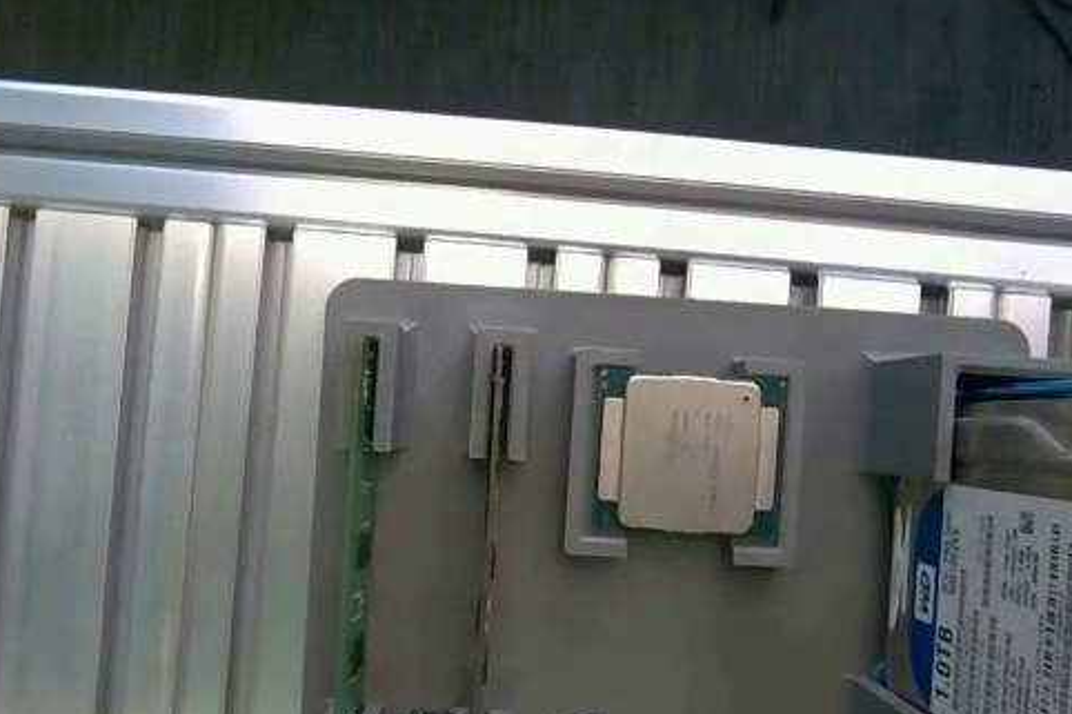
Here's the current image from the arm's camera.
Next: the square silver processor at (690,454) or the hard drive at (1055,641), which is closer to the camera?
Answer: The hard drive.
how wide would u say the square silver processor at (690,454) is
Answer: 1.5 inches.
Distance, the grey parts holder at (690,650) to the square silver processor at (690,454)?
Answer: 2.3 inches.
Give me the direct distance from the ribbed aluminium table at (25,539) to the hard drive at (1055,641).
Answer: 10.6 inches.
How much distance separates the camera from the grey parts holder at (690,650)?
Answer: 10.1 inches.
